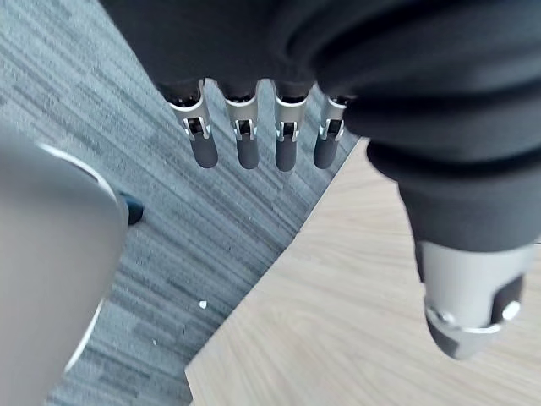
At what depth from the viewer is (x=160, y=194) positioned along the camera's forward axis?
0.569 m

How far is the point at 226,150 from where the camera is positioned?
2.117 ft

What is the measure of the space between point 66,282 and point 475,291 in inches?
5.91

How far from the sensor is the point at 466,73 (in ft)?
0.120

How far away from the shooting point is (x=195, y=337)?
59.7 centimetres

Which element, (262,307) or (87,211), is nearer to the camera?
(87,211)

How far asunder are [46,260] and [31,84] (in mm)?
565

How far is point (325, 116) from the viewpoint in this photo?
0.124m

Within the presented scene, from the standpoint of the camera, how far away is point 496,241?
45 millimetres

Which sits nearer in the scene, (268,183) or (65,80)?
(65,80)

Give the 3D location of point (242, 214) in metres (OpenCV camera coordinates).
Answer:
(-0.093, 0.010, 0.661)

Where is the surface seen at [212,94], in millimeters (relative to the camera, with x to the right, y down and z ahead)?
(-161, -283, 629)

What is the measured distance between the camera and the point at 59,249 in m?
0.114

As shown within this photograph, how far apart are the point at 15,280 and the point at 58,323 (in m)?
0.027

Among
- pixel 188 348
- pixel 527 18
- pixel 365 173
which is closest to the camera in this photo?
pixel 527 18

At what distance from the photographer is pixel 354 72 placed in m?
0.048

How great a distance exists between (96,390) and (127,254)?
10.53 inches

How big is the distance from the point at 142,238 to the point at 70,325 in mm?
476

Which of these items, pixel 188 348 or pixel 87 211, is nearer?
pixel 87 211

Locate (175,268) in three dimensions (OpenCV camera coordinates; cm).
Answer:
(-23.2, 13.1, 58.0)

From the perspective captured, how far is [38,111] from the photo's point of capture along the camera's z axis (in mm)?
472

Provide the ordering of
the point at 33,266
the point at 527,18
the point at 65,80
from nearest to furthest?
the point at 527,18
the point at 33,266
the point at 65,80
